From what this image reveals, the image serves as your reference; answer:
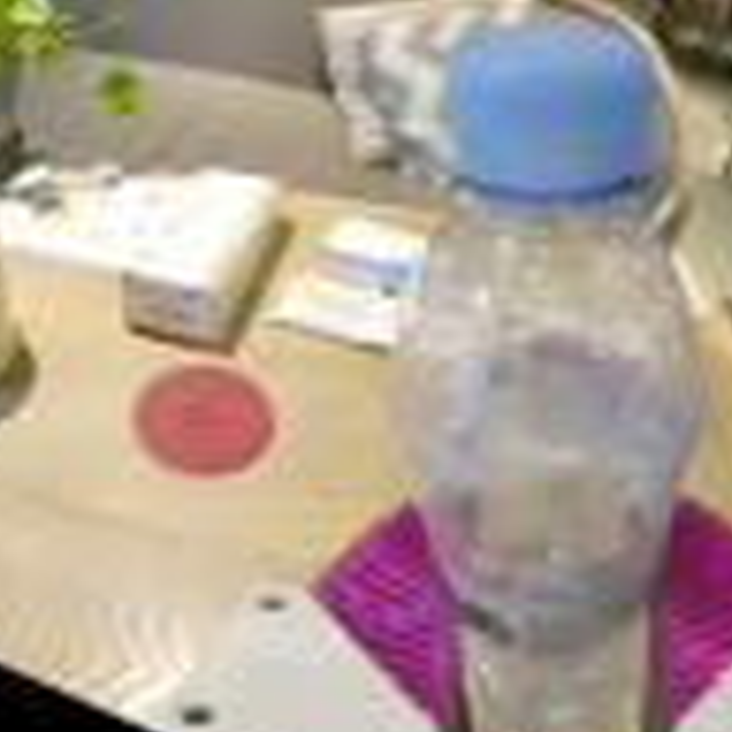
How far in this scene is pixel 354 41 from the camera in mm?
1231

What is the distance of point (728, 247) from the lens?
224.4cm

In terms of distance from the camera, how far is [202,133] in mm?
1195

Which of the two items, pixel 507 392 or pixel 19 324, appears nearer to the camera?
pixel 507 392

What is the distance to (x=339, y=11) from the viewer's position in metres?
1.293

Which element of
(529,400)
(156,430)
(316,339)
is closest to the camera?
(529,400)

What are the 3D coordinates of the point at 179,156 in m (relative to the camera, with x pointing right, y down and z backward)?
(-0.350, -0.350, -1.124)

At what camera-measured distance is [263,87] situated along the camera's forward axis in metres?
1.379

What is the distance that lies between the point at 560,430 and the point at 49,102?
1456mm

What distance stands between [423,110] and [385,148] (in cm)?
10.3

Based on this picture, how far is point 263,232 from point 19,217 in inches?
9.79

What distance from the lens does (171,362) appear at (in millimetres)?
439

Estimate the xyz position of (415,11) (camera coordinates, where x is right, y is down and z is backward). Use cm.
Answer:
(7.2, -70.5, -120.8)

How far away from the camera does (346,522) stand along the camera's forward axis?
36.1 centimetres

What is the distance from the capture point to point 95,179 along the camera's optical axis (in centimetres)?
60.6

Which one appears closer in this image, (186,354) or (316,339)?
(186,354)

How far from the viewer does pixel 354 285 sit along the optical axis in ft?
1.714

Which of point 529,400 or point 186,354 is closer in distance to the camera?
point 529,400

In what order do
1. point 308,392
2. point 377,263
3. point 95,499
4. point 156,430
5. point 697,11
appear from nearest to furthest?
point 95,499, point 156,430, point 308,392, point 377,263, point 697,11

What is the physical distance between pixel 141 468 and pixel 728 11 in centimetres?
651.8

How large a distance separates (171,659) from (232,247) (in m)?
0.281

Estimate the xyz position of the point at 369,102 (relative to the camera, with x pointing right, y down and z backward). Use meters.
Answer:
(-0.008, -0.502, -1.225)

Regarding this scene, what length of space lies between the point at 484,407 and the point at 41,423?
0.371 m
